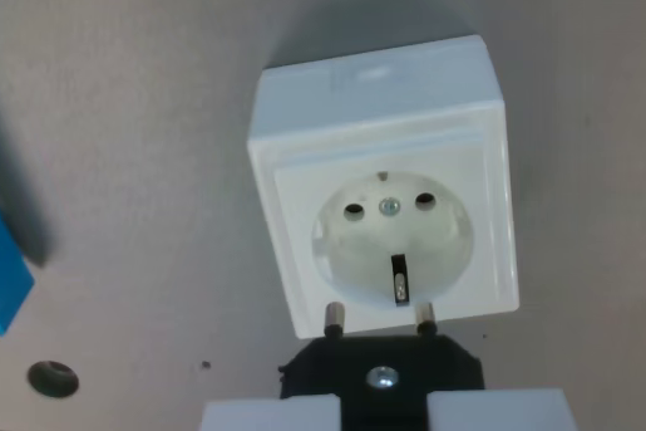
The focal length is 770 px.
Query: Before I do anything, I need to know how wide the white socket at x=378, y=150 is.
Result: 58mm
